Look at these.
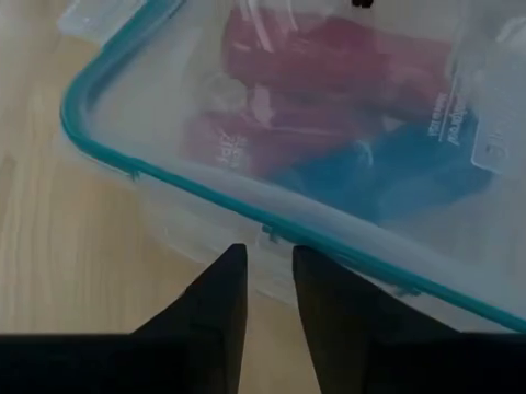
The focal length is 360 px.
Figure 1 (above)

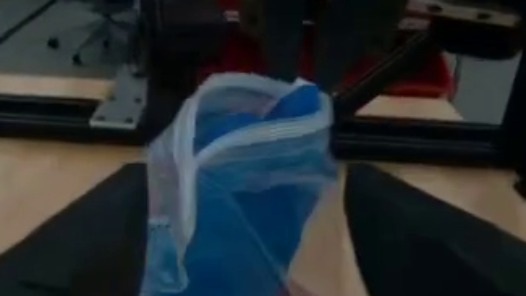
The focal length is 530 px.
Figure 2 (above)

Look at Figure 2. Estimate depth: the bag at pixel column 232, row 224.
Close to 13 cm.
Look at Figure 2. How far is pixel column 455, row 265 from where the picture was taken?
That's 7 cm.
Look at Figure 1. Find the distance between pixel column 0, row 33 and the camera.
I'd estimate 25 cm.
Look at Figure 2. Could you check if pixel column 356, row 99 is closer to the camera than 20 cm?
no
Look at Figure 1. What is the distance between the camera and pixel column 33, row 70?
I'd estimate 23 cm.
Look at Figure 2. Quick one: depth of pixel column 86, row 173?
The depth is 48 cm.
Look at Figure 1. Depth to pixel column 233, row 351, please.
Roughly 7 cm.
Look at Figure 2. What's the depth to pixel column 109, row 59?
287 cm or so.
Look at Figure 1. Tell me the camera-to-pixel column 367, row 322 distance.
Its depth is about 6 cm.
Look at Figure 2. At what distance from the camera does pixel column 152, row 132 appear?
It's 53 cm away.
